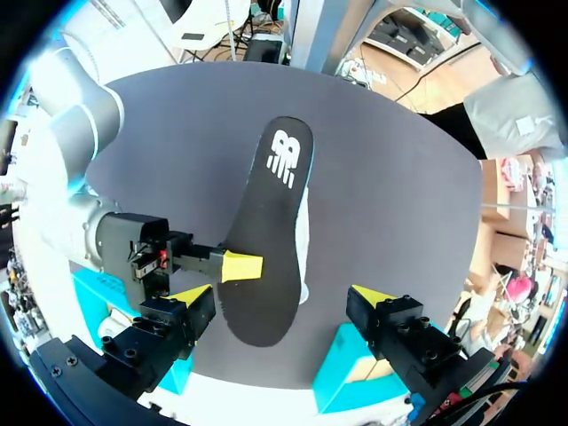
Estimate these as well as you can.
**Question:** Depth to the spot at pixel <313, 197>, please.
a. 0.824 m
b. 1.683 m
c. 0.403 m
**Answer:** c

**Question:** Guess how far the spot at pixel <209, 303> is from the lens.
a. 0.047 m
b. 0.095 m
**Answer:** b

**Question:** Does the camera see the spot at pixel <229, 237> from a shorter distance than the spot at pixel <217, 93>?
a. Yes
b. No
**Answer:** a

**Question:** the depth at the spot at pixel <367, 169>?
a. 1.676 m
b. 0.824 m
c. 0.405 m
d. 3.408 m
**Answer:** c

